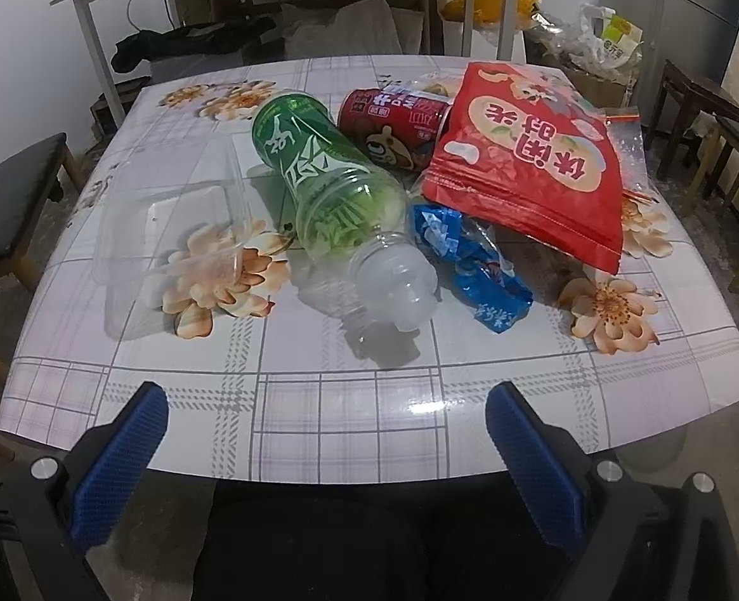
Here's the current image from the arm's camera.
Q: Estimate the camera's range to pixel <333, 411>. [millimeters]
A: 195 millimeters.
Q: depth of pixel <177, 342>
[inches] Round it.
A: 9 inches.
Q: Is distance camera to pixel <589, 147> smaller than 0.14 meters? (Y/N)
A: N.
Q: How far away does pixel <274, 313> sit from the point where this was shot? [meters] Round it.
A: 0.23 meters.
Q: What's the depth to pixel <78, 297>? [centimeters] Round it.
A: 24 centimeters.
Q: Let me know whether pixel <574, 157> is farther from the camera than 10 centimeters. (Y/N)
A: Y.
